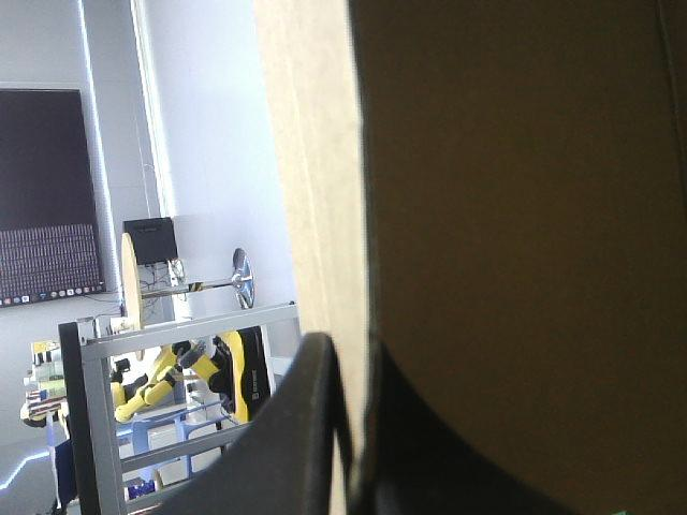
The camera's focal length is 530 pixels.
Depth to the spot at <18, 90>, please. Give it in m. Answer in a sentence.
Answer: The spot at <18, 90> sits 3.511 m from the camera.
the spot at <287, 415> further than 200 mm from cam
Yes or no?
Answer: no
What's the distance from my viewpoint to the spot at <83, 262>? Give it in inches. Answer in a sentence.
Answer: From the lens, the spot at <83, 262> is about 141.7 in away.
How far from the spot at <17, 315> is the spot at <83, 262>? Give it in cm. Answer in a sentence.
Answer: The Euclidean distance from the spot at <83, 262> to the spot at <17, 315> measures 49.7 cm.
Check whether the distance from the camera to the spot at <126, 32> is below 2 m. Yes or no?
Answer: no
